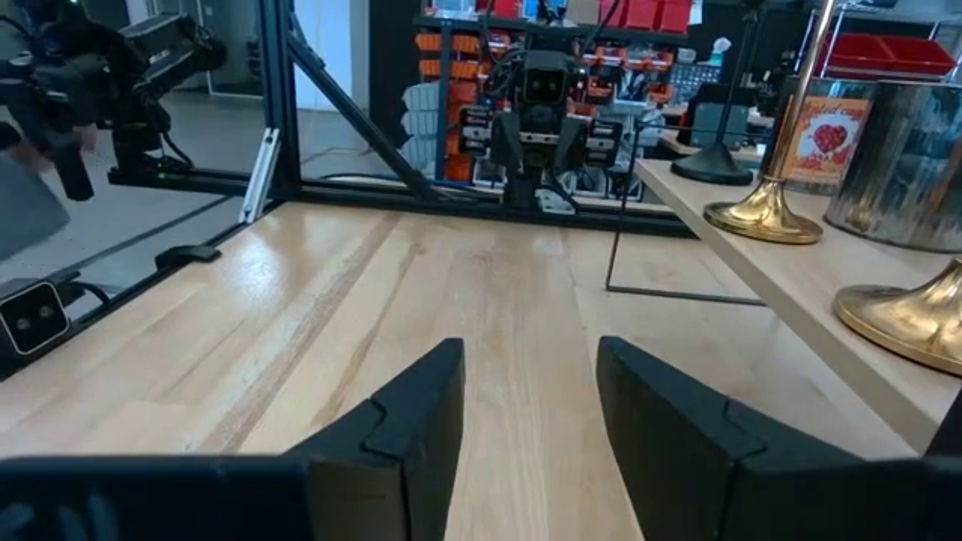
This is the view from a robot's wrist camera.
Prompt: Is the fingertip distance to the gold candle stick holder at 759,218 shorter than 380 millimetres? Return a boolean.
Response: True

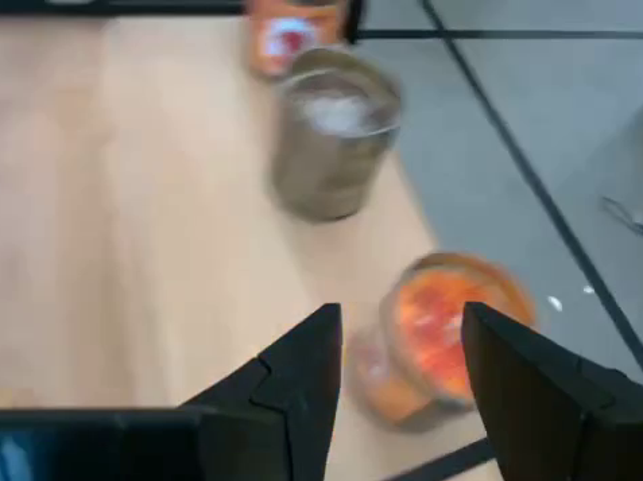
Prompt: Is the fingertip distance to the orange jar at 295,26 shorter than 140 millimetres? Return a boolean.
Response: False

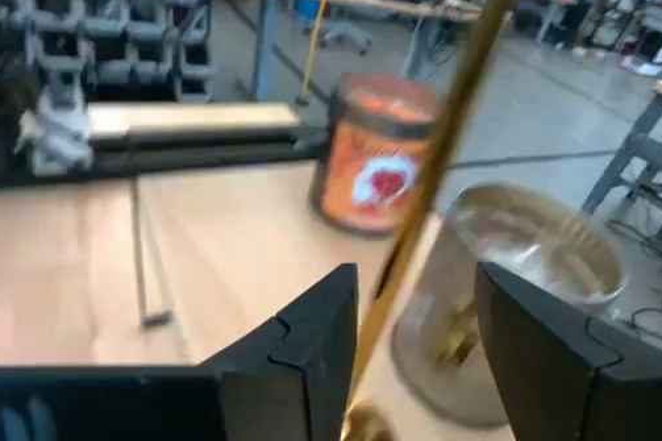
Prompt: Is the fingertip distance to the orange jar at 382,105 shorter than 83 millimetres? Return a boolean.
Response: False

